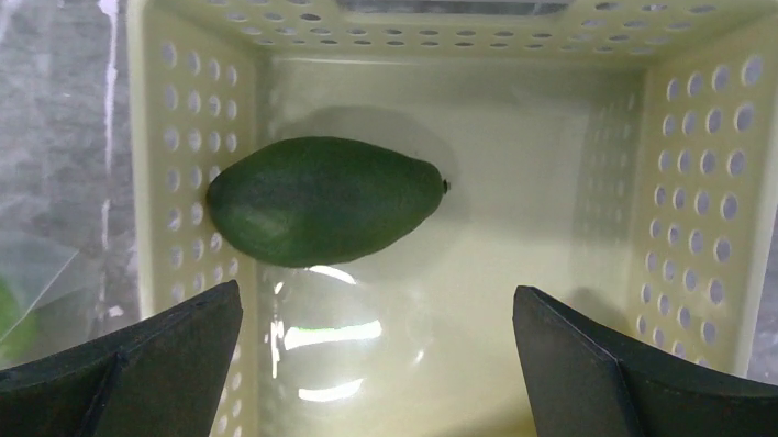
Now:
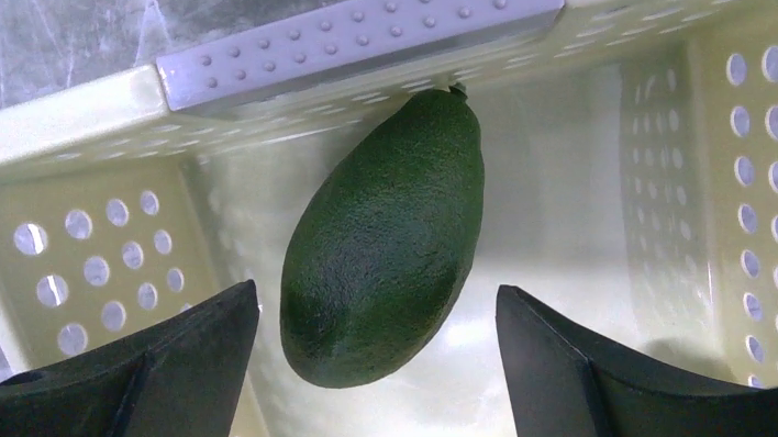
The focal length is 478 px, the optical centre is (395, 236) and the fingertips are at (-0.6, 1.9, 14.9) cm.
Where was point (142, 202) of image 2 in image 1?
[227, 72]
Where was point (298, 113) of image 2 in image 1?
[375, 33]
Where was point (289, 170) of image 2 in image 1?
[339, 88]
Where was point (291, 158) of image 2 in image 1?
[343, 79]
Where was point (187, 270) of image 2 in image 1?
[238, 139]
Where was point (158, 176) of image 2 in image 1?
[241, 60]
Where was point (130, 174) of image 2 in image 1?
[228, 47]
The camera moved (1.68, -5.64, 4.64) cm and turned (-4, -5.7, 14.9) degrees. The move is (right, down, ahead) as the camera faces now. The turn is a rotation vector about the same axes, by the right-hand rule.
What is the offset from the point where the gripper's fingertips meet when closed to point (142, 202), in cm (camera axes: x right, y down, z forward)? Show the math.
Same point in image 1: (227, 72)
Lens distortion: small
Without the rotation = (227, 72) rotated by (4, 5.7, -14.9) degrees = (235, 83)
Shift in y = 83 - 202 = -119 px
Pixels from centre = 83 - 236 = -153 px
Depth = (focal length * move down - pixels from centre * move ahead) / shift = (478 * (-5.64) - (-153) * 4.64) / (-119) = (-2695.92 - (-709.92)) / (-119) = -1986 / (-119) = 16.7 cm
Right of the camera = (x - centre x) * depth / focal length = (142 - 395) * 16.7 / 478 = -8.8 cm
Down from the camera = (y - centre y) * depth / focal length = (202 - 236) * 16.7 / 478 = -1.2 cm
Offset = (right, down, depth) - fingertips = (-8.8, -1.2, 16.7) - (-0.6, 1.9, 14.9) = (-8.2, -3.1, 1.8) cm
Between the fingers? no
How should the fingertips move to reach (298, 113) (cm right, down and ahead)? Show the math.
Same point in image 1: (375, 33)
Lens distortion: small
Without the rotation = (375, 33) rotated by (4, 5.7, -14.9) degrees = (365, 0)
Shift in y = 0 - 113 = -113 px
Pixels from centre = 0 - 236 = -236 px
Depth = (focal length * move down - pixels from centre * move ahead) / shift = (478 * (-5.64) - (-236) * 4.64) / (-113) = (-2695.92 - (-1095.04)) / (-113) = -1600.88 / (-113) = 14.2 cm
Right of the camera = (x - centre x) * depth / focal length = (298 - 395) * 14.2 / 478 = -2.9 cm
Down from the camera = (y - centre y) * depth / focal length = (113 - 236) * 14.2 / 478 = -3.7 cm
Offset = (right, down, depth) - fingertips = (-2.9, -3.7, 14.2) - (-0.6, 1.9, 14.9) = (-2.3, -5.6, -0.7) cm
Between the fingers? no
